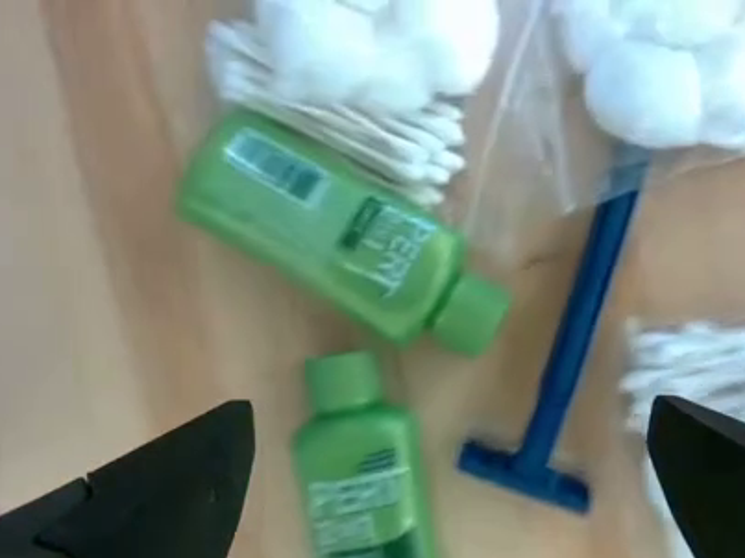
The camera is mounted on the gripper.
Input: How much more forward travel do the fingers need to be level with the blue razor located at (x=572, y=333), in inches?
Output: 2.5 inches more.
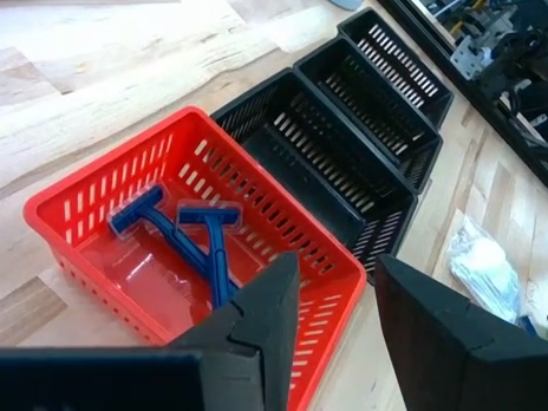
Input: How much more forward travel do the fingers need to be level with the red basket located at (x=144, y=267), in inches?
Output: 3.9 inches more.
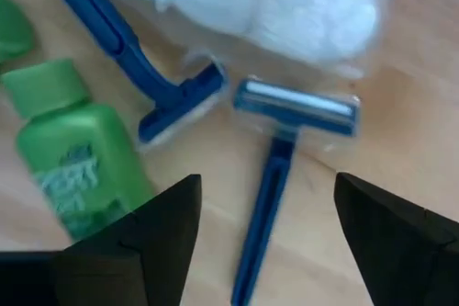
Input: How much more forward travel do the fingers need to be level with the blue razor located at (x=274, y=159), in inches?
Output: 0.5 inches more.
